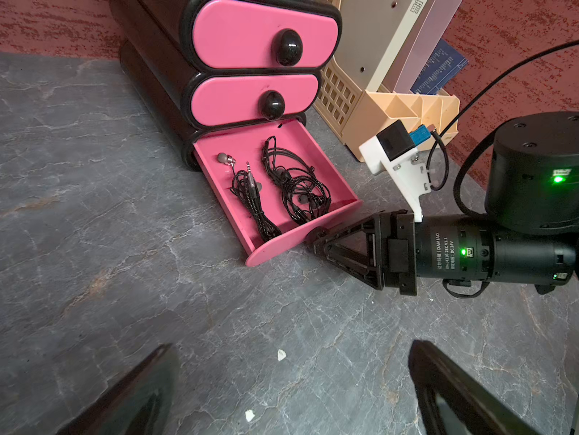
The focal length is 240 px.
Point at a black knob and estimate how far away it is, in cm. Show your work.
Position in the image: (288, 42)
Edge pixels: (275, 47), (302, 47)
Apparent size = 302 - 275 = 27 px
Actual size: about 2.7 cm
Distance from the camera = focal length * actual size / apparent size = 240 * 2.7 / 27 = 24.0 cm
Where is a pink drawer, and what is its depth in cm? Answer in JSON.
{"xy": [240, 142], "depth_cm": 35.0}
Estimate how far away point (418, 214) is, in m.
0.223
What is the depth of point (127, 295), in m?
0.211
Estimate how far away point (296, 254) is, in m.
0.296
